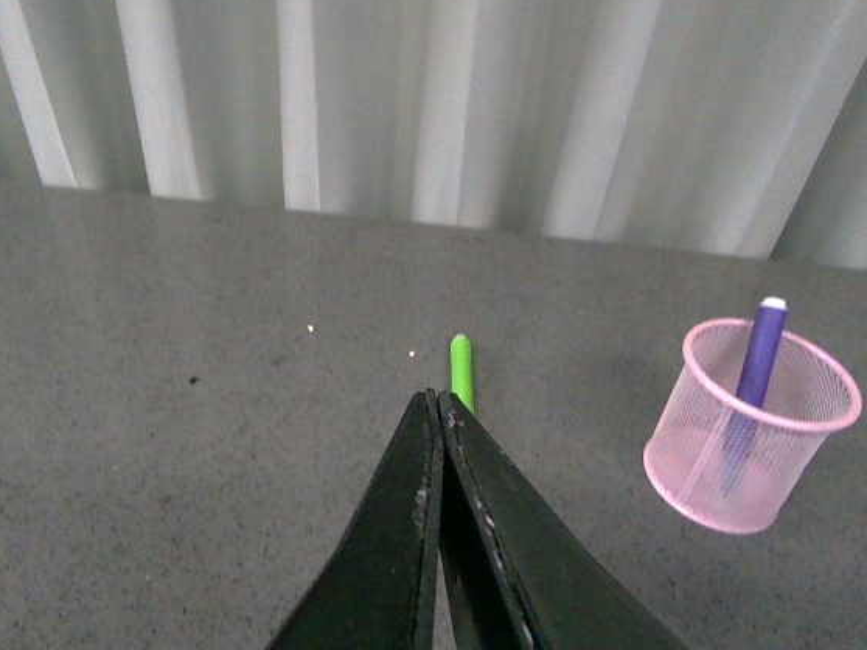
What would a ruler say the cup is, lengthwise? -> 0.128 meters
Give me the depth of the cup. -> 0.326 meters
